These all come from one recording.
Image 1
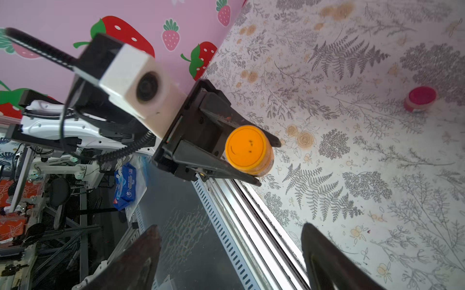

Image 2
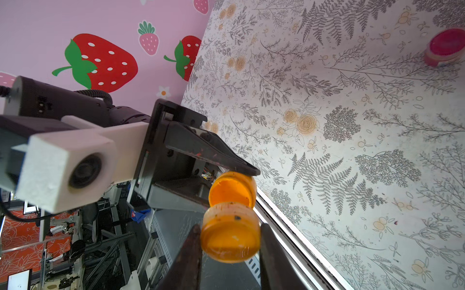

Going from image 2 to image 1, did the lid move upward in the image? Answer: yes
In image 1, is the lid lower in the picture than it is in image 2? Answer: no
